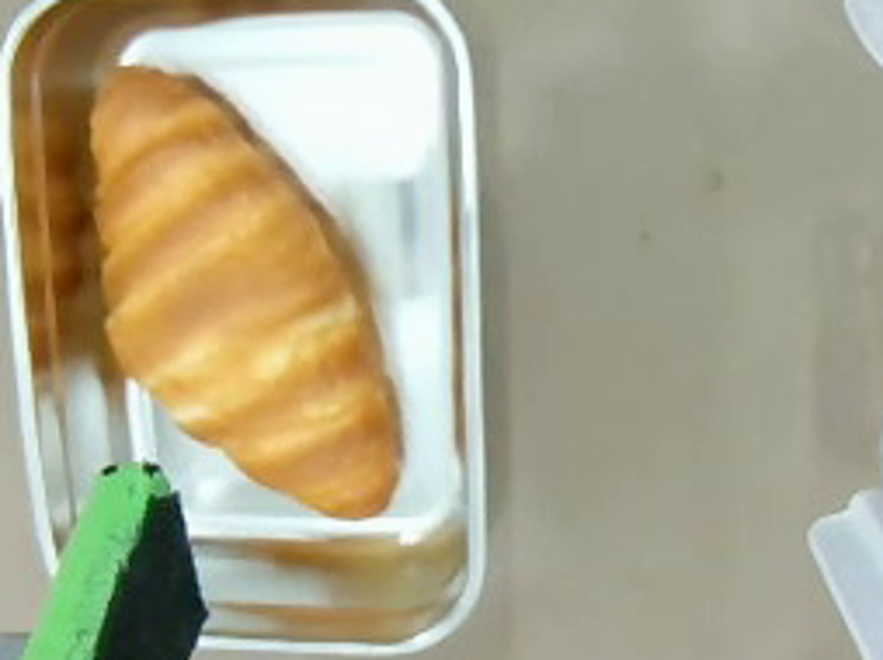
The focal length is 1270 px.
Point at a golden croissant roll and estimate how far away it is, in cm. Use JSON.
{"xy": [241, 328], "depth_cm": 32.9}
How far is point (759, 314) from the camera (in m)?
0.366
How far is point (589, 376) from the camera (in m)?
0.372
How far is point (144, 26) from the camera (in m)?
0.352
